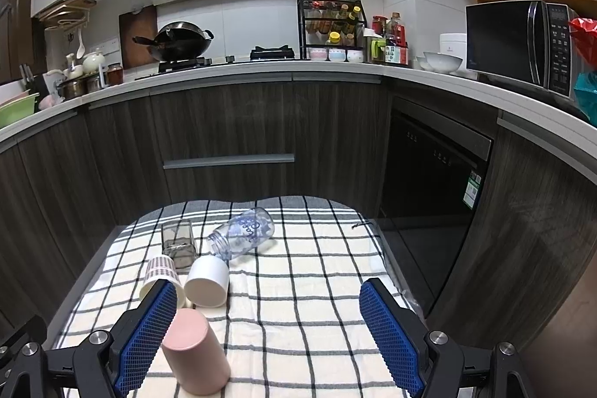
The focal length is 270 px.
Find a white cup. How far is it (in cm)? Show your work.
Location: (206, 285)
Edges: (187, 278), (228, 283)
Size in the image = √((228 − 187)² + (283 − 278)²) = 41 px
True size ≈ 6.3 cm
Distance from the camera = focal length × true size / size in the image = 270 × 6.3 / 41 = 41.5 cm
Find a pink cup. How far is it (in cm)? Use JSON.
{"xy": [194, 354], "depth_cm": 24.2}
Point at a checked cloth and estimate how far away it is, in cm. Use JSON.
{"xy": [311, 397], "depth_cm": 27.0}
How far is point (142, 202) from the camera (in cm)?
126.6
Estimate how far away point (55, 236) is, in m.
0.860
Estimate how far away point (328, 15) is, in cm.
110.2
